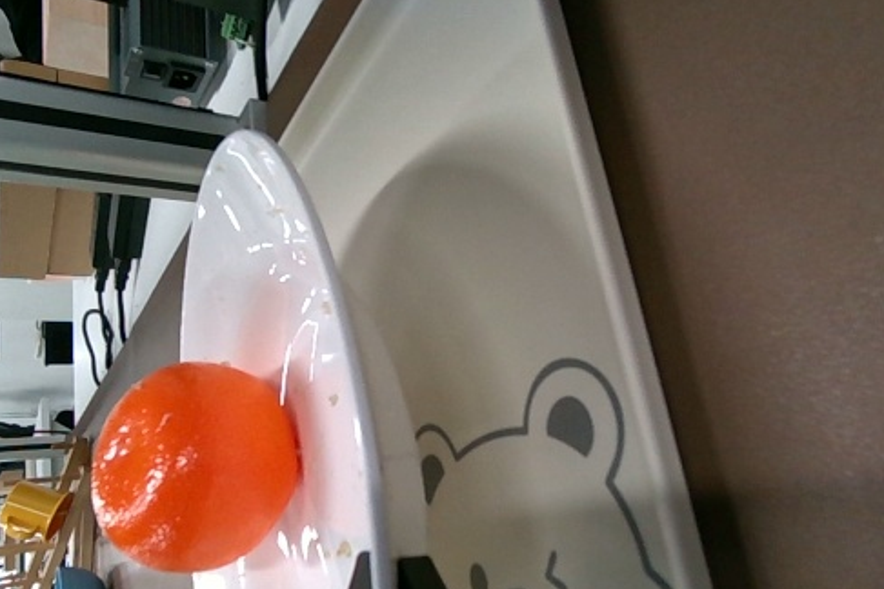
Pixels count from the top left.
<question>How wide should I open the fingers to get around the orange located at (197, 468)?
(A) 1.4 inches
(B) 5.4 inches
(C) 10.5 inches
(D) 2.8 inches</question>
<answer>(D) 2.8 inches</answer>
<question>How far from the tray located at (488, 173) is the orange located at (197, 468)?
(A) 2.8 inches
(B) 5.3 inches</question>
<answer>(B) 5.3 inches</answer>
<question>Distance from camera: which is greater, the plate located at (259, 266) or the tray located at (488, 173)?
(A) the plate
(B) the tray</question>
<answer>(A) the plate</answer>
